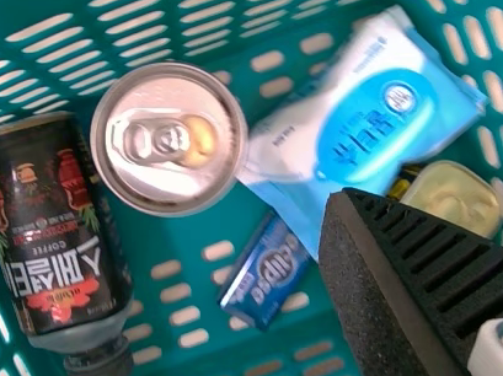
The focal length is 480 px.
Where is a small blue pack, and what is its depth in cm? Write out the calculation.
Pixel: (266, 272)
Edges: (240, 318), (292, 233)
Size in the image = √((292 - 240)² + (318 - 233)²) = 100 px
Physical size ≈ 6.5 cm
Depth = focal length × physical size / size in the image = 480 × 6.5 / 100 = 31.2 cm
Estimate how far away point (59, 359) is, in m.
0.325
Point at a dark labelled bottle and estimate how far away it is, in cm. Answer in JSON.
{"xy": [60, 232], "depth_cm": 25.8}
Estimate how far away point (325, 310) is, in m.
0.334
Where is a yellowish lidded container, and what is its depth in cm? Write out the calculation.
Pixel: (451, 198)
Edges: (416, 177), (500, 212)
Size in the image = √((500 - 416)² + (212 - 177)²) = 91 px
Physical size ≈ 5.4 cm
Depth = focal length × physical size / size in the image = 480 × 5.4 / 91 = 28.5 cm
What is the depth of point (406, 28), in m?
0.285
